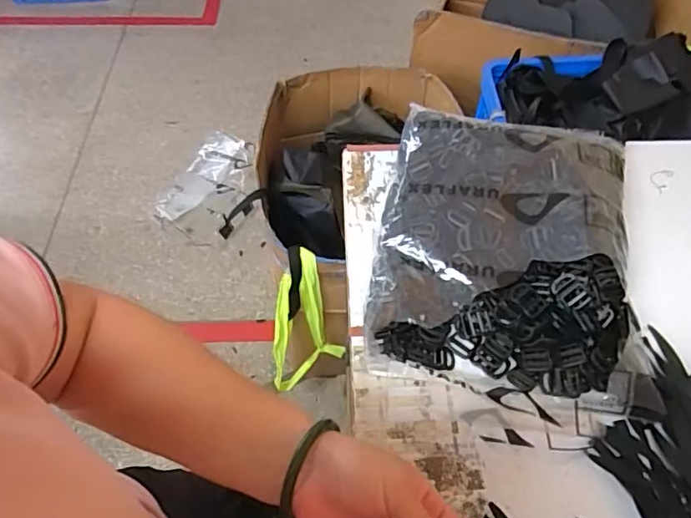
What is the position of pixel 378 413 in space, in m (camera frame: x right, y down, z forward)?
(0.030, 0.144, 0.497)

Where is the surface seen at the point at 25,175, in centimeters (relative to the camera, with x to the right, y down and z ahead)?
(-96.1, -25.2, 160.8)

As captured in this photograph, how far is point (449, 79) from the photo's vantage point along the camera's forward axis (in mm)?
1251

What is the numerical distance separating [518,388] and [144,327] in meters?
0.34

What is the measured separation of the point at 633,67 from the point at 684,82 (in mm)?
89

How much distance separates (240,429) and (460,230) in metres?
0.31

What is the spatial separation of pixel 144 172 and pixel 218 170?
24.0 centimetres

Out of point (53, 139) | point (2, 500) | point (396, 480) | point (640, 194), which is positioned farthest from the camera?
point (53, 139)

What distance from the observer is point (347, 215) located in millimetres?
634

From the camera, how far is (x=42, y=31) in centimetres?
189.7

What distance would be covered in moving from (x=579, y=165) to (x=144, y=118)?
1.52 meters

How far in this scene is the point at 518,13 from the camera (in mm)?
1389

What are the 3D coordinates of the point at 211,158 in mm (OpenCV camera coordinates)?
(-393, -296, 1572)

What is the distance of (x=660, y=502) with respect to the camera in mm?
441

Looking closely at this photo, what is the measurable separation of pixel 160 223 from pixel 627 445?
1.29 meters

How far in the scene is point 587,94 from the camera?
100.6 cm

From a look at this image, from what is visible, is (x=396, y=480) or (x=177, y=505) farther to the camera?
(x=177, y=505)

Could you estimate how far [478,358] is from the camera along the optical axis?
20.53 inches

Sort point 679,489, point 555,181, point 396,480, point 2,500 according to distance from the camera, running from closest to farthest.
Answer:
point 2,500 → point 396,480 → point 679,489 → point 555,181

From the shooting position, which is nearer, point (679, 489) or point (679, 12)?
point (679, 489)

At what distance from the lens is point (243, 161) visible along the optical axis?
1.56m

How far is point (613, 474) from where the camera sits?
0.46 meters

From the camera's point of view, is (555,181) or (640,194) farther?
(640,194)
